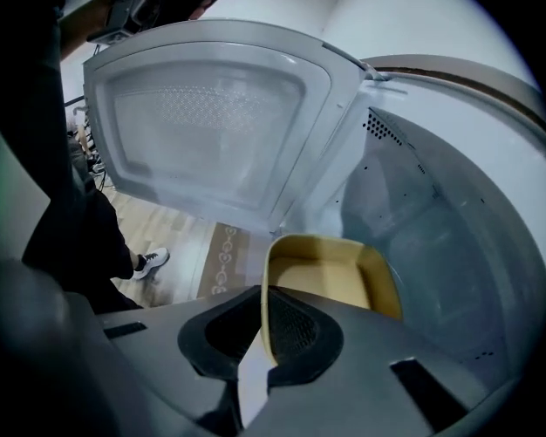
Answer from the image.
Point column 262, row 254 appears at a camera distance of 8 in.
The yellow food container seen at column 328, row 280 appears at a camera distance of 6 in.
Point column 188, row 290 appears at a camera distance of 27 in.
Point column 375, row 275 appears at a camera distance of 6 in.
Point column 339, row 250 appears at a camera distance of 6 in.
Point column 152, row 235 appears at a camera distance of 31 in.
